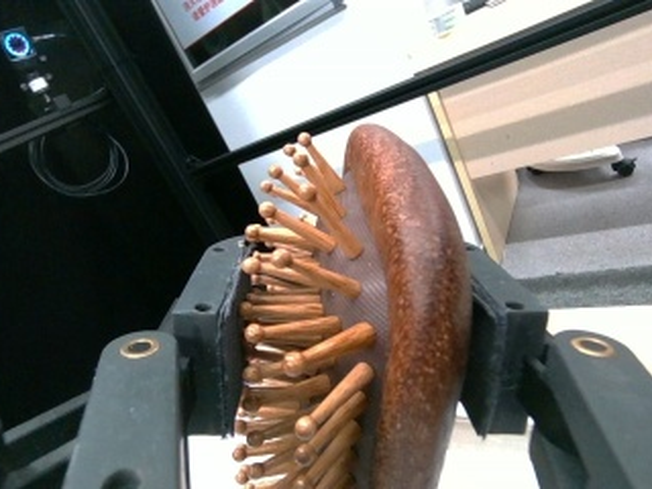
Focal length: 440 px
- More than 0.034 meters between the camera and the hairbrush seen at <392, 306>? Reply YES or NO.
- YES
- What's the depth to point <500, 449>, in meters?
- 0.268 meters
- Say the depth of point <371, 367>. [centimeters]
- 8.4 centimeters
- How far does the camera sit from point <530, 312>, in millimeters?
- 79 millimeters
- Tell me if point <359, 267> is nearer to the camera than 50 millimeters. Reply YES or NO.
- NO
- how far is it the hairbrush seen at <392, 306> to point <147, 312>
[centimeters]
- 146.1 centimeters
